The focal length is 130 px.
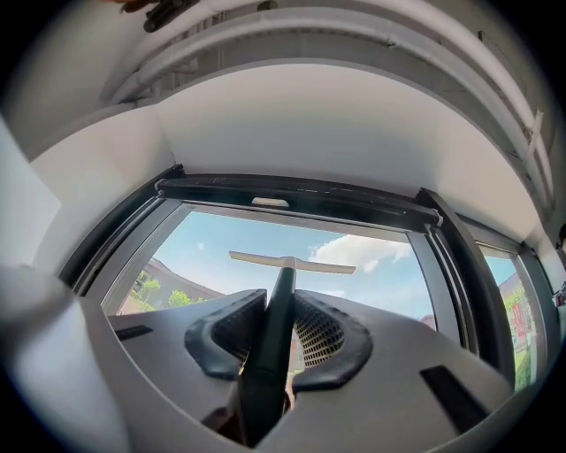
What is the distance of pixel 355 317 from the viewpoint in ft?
0.196

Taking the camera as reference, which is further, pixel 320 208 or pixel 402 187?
pixel 402 187

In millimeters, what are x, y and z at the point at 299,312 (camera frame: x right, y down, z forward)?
(15, 68, 92)

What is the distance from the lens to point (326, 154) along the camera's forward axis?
328 mm

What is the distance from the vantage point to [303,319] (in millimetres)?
84

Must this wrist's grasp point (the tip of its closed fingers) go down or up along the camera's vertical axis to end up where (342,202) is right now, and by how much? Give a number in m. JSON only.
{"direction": "up", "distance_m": 0.099}

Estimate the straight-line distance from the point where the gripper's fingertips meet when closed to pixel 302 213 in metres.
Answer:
0.194

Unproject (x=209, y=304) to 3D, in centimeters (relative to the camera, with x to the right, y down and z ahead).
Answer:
(-4.3, 4.8, 6.9)

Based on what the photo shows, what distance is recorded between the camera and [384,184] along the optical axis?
1.100 feet

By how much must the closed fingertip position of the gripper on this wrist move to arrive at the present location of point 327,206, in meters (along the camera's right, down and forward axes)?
(0.104, -0.091, 0.155)

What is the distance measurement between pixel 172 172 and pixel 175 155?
78mm

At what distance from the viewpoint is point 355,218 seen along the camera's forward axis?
255 mm

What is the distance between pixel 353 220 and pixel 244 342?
10.63 inches

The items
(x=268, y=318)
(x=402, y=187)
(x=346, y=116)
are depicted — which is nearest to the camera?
(x=268, y=318)

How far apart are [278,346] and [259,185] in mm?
279

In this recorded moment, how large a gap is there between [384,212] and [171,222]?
0.624m

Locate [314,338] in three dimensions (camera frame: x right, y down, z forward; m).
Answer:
(0.022, 0.074, 0.071)

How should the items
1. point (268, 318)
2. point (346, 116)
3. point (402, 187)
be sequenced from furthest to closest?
point (402, 187) > point (346, 116) > point (268, 318)

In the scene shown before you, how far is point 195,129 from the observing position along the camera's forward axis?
13.43 inches

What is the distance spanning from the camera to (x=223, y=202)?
30.1 centimetres

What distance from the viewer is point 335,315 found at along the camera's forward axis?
0.208ft

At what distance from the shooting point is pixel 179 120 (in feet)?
1.055

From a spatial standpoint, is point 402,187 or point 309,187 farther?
point 402,187

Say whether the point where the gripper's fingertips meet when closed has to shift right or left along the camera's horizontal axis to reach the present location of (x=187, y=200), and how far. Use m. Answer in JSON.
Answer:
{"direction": "left", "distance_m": 0.247}

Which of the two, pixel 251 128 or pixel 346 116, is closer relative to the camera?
pixel 346 116

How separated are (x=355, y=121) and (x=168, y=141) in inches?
25.02

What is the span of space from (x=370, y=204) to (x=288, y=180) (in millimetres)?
226
